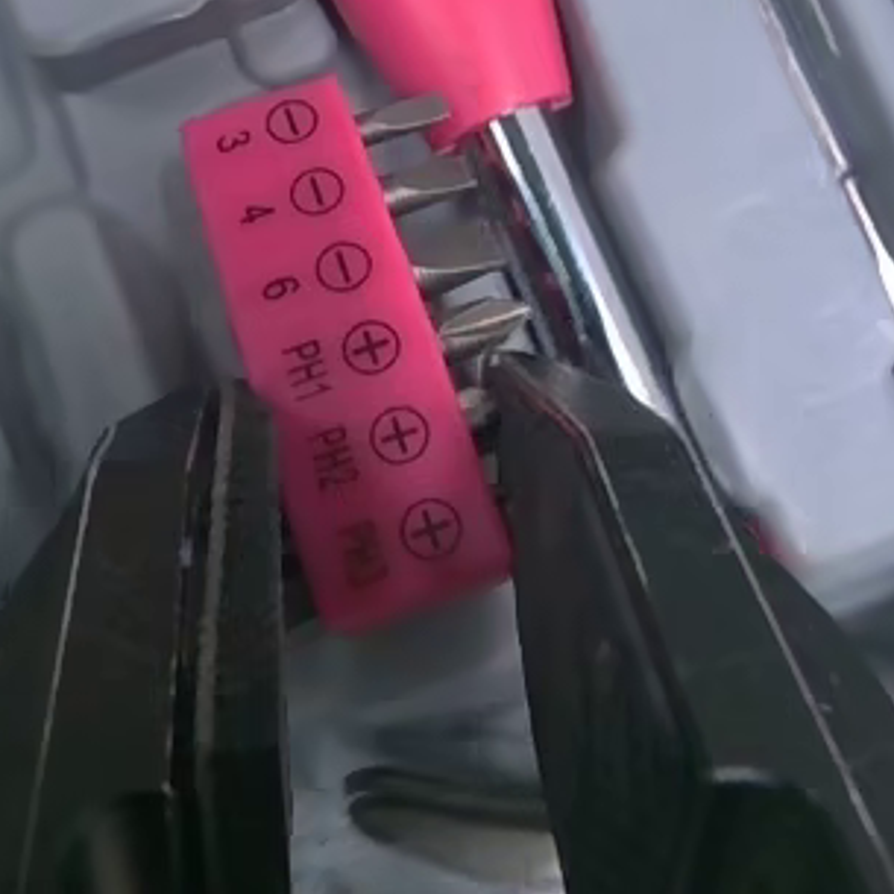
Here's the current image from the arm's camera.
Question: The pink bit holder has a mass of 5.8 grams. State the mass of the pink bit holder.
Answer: The pink bit holder has a mass of 5.8 grams.

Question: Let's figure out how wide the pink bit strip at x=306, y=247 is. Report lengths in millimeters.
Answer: Roughly 16 millimeters

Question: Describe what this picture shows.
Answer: A black gripper holds a pink holder of screwdriver bits above a grey molded tray, next to a tool with a pink handle and a shiny metal shaft.

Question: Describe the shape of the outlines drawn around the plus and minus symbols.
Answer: The outlines are circles.

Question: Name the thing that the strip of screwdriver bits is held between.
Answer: The strip of bits is between the two black gripper jaws.

